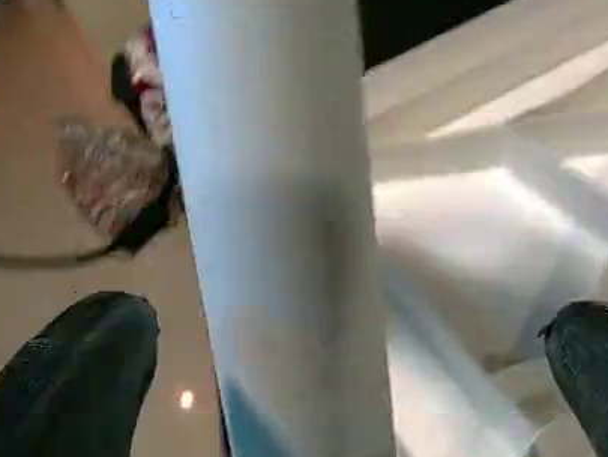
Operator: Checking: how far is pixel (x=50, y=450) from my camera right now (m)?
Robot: 0.064 m
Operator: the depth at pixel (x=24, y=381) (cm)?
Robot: 6.9 cm
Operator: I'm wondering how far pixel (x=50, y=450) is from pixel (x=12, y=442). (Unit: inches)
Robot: 0.2 in
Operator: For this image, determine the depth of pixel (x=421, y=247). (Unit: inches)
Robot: 13.0 in
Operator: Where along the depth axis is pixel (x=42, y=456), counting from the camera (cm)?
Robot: 6.3 cm
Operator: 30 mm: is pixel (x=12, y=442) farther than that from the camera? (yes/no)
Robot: Yes
